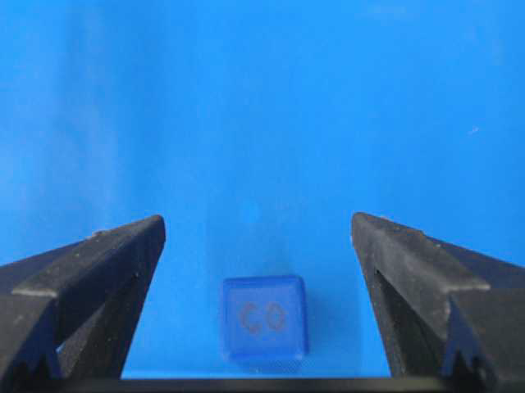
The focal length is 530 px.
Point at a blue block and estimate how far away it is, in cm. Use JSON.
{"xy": [264, 318], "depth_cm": 21.9}
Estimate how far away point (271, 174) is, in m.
0.305
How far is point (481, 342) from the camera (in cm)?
8.4
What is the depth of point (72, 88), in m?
0.323
